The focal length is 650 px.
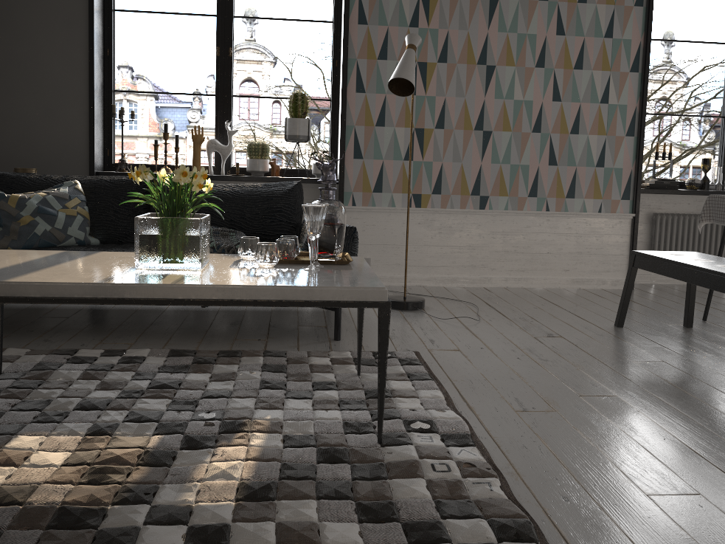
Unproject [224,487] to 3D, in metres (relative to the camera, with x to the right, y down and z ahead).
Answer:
(-0.36, 0.56, 1.74)

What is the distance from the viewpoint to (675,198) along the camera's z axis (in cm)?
542

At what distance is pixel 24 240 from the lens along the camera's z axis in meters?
3.26

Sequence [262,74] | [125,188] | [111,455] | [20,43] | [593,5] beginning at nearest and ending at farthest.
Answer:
[111,455], [125,188], [20,43], [593,5], [262,74]

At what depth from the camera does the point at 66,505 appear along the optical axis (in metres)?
1.62

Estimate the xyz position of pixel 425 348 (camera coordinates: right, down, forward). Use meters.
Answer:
(0.31, 0.37, 3.23)

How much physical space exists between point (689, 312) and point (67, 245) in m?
3.50

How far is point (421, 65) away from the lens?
476cm

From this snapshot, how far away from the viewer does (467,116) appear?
4.86 m

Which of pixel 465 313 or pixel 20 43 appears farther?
pixel 20 43

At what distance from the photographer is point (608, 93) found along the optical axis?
493cm

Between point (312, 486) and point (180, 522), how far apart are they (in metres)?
0.35

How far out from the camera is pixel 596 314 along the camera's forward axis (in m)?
4.16

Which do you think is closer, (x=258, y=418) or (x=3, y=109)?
(x=258, y=418)

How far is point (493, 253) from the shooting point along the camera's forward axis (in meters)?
5.04

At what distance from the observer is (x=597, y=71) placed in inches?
193

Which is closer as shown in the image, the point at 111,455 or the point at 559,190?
the point at 111,455

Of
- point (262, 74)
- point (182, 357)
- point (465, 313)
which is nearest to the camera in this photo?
point (182, 357)

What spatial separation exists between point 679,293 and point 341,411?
12.2 ft

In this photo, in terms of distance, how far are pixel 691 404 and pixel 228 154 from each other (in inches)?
137

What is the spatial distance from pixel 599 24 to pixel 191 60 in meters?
32.2

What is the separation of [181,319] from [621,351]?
234 centimetres

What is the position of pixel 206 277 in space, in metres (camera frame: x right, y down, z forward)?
(-0.49, 0.02, 2.04)
